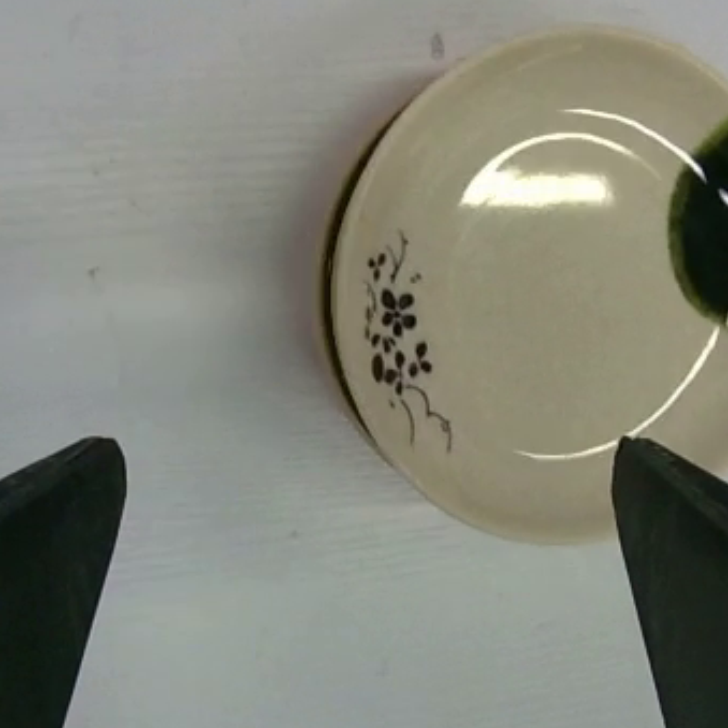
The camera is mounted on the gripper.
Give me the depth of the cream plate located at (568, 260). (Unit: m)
~0.255 m
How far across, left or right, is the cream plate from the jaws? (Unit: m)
0.057 m to the right
